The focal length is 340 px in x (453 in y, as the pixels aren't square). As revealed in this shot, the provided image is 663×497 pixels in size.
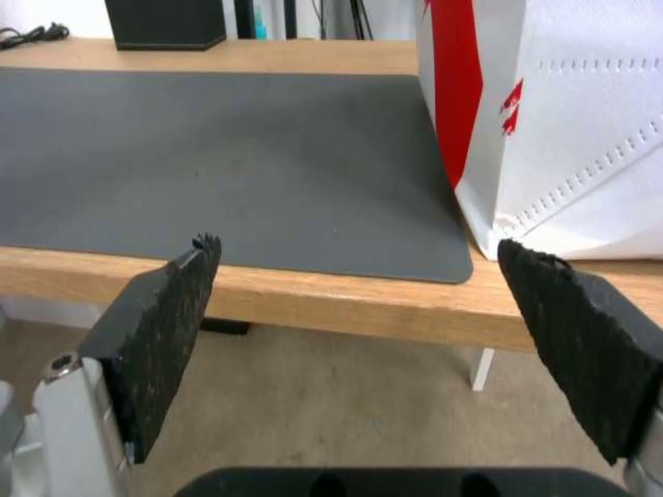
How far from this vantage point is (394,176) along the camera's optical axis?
0.328m

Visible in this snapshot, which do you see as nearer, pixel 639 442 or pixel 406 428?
pixel 639 442

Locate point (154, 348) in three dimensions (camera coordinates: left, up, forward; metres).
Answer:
(0.045, -0.019, 0.085)

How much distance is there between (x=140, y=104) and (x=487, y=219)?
0.465 metres

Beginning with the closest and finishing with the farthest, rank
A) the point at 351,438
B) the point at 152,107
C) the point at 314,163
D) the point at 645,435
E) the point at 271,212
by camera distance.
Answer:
the point at 645,435 → the point at 271,212 → the point at 314,163 → the point at 152,107 → the point at 351,438

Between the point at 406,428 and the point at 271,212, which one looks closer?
the point at 271,212

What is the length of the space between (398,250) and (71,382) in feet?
0.715

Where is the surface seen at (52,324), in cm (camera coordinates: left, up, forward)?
(116.5, -22.9, 139.4)

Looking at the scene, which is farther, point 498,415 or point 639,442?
point 498,415

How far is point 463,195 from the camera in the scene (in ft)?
0.833

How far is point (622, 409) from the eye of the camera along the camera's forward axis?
0.254ft

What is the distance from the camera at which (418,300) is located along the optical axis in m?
0.233

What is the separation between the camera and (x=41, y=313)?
4.536 ft

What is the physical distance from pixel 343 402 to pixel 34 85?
95.3 cm

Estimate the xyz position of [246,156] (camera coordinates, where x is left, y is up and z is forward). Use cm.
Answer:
(9.1, 7.5, 35.9)

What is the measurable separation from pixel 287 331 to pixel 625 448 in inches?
48.90

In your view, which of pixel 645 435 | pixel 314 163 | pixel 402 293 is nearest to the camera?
pixel 645 435

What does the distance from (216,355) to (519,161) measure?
119.0cm

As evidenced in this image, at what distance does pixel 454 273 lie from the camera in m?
0.243

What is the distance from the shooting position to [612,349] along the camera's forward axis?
0.080 metres

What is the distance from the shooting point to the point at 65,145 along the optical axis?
15.15 inches

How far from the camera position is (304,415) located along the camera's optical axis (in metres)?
1.077

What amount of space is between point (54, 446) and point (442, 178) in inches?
12.46
